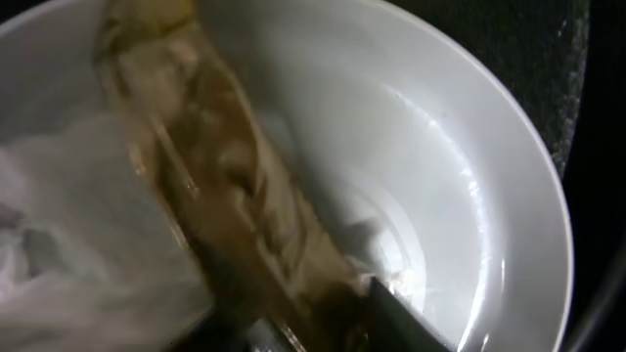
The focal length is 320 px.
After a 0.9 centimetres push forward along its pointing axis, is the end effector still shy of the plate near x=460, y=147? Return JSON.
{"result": true}

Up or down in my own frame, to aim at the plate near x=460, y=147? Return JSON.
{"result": "up"}

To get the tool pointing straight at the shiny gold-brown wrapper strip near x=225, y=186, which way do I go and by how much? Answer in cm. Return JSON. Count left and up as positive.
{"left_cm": 2.0, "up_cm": 3.7}

